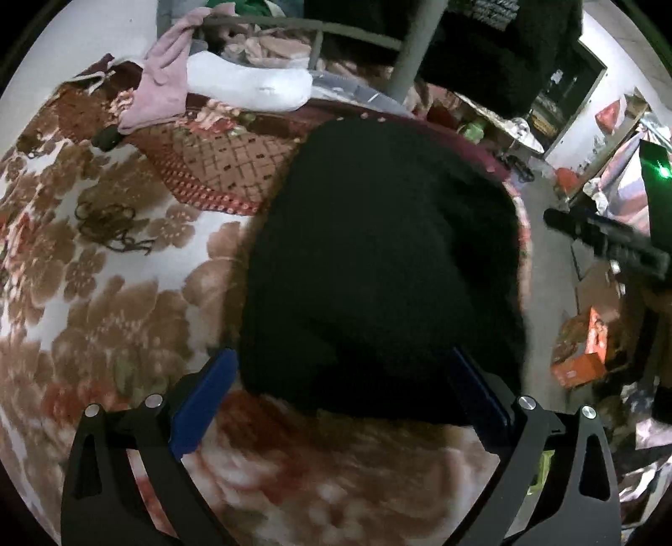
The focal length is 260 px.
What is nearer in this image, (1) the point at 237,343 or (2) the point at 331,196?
(1) the point at 237,343

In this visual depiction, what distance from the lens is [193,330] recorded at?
0.221m

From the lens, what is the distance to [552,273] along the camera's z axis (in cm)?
155.1

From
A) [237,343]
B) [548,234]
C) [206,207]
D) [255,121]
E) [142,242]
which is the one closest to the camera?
[237,343]

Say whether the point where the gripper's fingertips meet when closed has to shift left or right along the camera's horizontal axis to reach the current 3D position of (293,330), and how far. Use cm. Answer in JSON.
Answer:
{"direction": "left", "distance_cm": 3.9}

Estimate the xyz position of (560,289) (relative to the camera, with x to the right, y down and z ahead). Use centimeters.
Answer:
(173.8, 8.6, 148.7)

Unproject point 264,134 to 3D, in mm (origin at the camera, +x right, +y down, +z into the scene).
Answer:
(-142, -270, 416)

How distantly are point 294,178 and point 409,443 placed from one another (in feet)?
1.051

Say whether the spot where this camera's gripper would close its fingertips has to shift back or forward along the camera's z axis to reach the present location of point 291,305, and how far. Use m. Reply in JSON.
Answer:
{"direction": "forward", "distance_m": 0.092}

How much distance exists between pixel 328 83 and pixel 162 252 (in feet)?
1.785

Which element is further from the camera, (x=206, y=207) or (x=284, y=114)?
(x=284, y=114)

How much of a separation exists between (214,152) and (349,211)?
0.287m

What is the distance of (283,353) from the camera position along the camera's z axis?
207mm

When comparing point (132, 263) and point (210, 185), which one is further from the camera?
point (210, 185)

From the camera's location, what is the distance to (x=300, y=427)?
19.3 centimetres

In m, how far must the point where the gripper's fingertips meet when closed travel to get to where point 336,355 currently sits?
0.081

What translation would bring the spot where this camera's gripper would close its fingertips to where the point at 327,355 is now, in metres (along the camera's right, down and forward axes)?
(-0.010, 0.028, 0.075)

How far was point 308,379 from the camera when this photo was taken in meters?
0.199

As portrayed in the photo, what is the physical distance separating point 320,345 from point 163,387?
157mm

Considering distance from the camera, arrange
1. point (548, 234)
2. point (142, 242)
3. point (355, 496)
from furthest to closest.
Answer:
1. point (548, 234)
2. point (142, 242)
3. point (355, 496)

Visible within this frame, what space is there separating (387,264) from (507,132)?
6.893 feet

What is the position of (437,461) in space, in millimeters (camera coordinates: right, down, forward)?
(93, 176, 189)

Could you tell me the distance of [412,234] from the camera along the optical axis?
0.261 m

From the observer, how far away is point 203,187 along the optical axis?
1.058ft

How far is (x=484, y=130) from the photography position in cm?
168.4

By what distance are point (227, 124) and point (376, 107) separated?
35.0cm

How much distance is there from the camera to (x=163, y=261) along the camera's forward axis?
0.820 feet
